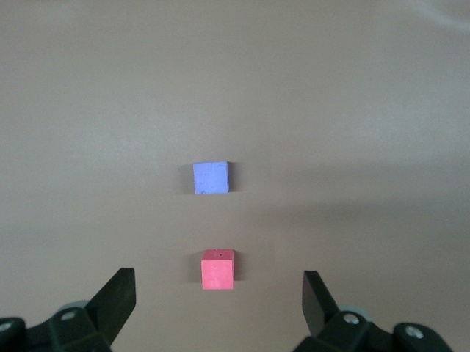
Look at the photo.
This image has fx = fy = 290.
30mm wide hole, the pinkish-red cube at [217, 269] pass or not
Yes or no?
No.
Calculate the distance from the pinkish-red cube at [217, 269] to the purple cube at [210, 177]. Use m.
Between the pinkish-red cube at [217, 269] and the purple cube at [210, 177], the distance is 0.177m.
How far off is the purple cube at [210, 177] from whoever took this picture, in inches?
Seen from the camera, the purple cube at [210, 177] lies at a depth of 20.7in.
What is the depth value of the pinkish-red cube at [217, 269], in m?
The range from the camera to the pinkish-red cube at [217, 269] is 0.545m.
